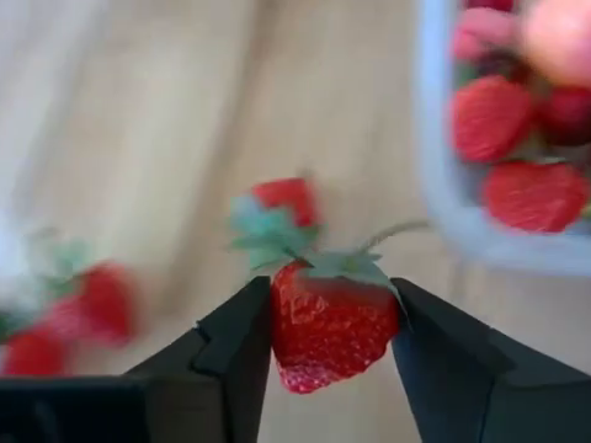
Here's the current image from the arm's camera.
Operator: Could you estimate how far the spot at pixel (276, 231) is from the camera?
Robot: I'd say 146 mm.
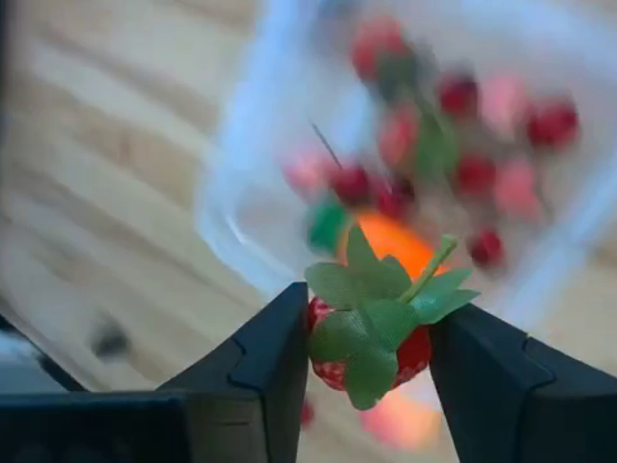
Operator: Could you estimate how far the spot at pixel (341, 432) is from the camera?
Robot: I'd say 291 mm.
